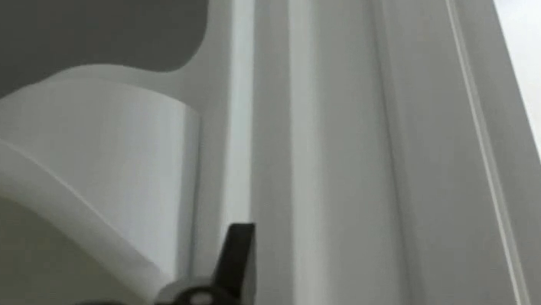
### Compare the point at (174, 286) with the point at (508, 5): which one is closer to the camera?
The point at (174, 286).

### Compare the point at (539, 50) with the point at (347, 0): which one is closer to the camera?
The point at (347, 0).

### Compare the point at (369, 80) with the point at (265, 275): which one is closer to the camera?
The point at (265, 275).

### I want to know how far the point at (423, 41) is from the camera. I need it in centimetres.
~19.9 cm.

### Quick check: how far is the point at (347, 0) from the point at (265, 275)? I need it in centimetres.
~11.3 cm.

